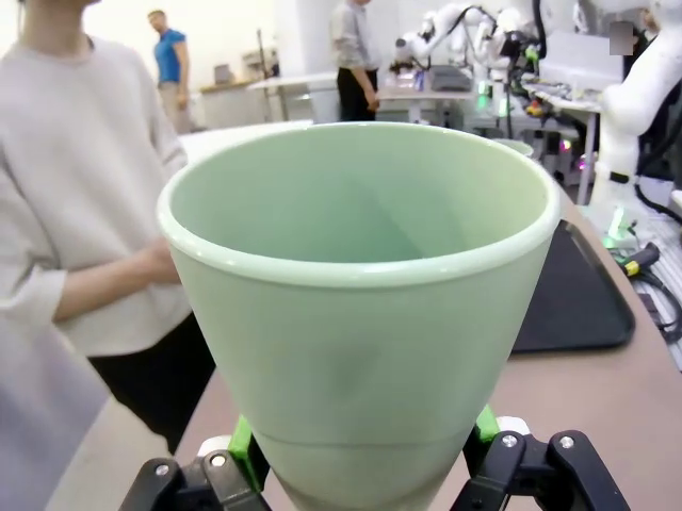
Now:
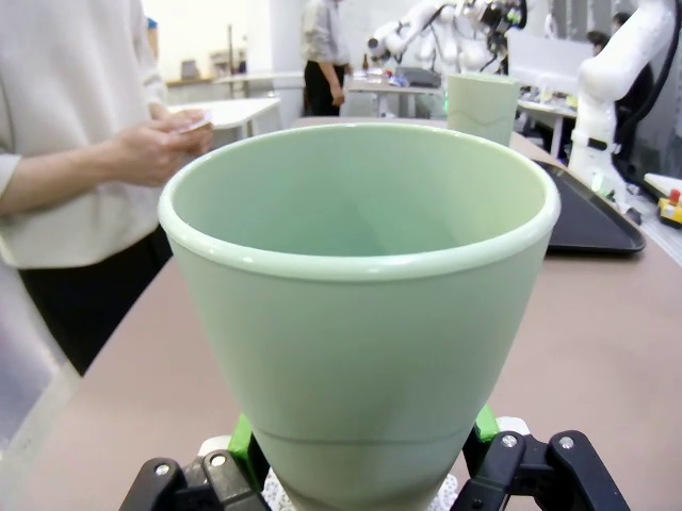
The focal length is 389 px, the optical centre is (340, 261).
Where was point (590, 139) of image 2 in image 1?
[612, 173]
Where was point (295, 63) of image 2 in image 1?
[328, 62]
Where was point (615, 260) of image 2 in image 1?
[605, 351]
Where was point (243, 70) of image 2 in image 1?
[276, 73]
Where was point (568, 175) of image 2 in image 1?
[577, 230]
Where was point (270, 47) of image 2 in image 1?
[300, 49]
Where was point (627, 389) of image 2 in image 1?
hidden
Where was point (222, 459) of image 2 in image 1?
on the gripper
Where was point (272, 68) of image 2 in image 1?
[306, 70]
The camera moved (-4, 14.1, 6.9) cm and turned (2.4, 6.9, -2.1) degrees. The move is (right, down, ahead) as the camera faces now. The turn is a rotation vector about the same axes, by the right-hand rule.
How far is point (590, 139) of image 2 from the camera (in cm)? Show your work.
Match in image 1: (612, 173)
Lens distortion: too large to triangulate
Depth: about 79.3 cm
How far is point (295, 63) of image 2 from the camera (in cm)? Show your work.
Match in image 1: (328, 62)
Lens distortion: too large to triangulate
Depth: about 393.9 cm
